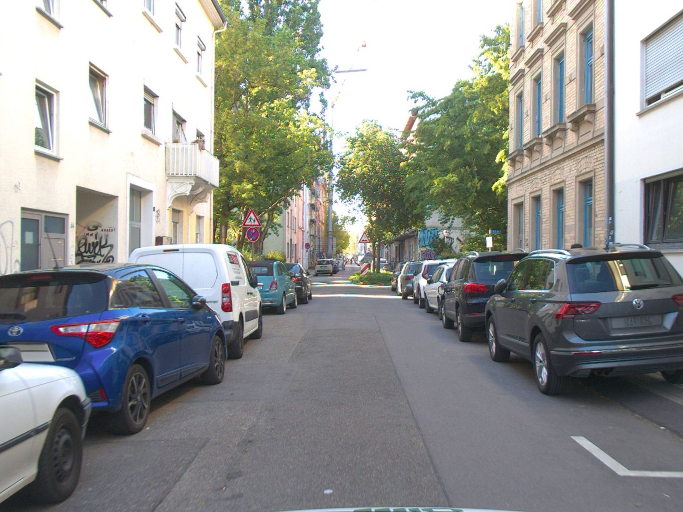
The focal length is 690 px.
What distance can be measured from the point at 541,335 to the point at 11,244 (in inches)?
362

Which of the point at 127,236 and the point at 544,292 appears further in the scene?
the point at 127,236

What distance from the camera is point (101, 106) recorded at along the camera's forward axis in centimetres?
1722

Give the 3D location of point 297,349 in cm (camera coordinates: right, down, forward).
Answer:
(-76, 157, 1215)

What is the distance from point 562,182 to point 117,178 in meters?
12.0

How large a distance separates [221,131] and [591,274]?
1123 inches

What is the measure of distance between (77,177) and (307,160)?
88.4 ft

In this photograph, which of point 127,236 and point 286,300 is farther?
point 286,300

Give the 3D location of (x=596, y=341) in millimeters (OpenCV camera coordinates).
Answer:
(2797, 900, 7452)

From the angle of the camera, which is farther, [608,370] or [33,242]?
[33,242]

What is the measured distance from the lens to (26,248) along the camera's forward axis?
13433 millimetres

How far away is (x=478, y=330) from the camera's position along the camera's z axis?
13264 millimetres

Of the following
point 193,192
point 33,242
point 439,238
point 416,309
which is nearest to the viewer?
point 33,242

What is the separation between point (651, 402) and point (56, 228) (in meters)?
12.4

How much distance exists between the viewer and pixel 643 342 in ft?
22.8

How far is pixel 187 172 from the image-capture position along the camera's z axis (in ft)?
73.7

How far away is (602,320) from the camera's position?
7471mm

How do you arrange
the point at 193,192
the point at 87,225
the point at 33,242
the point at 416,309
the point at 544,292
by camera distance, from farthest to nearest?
the point at 193,192
the point at 416,309
the point at 87,225
the point at 33,242
the point at 544,292

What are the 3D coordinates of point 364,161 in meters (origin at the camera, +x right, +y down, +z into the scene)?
(1.45, -5.55, 42.65)

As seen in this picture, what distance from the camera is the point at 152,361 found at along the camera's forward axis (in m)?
6.26

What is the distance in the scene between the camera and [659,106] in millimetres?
12988

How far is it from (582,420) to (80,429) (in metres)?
4.71

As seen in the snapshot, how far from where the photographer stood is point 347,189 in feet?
145
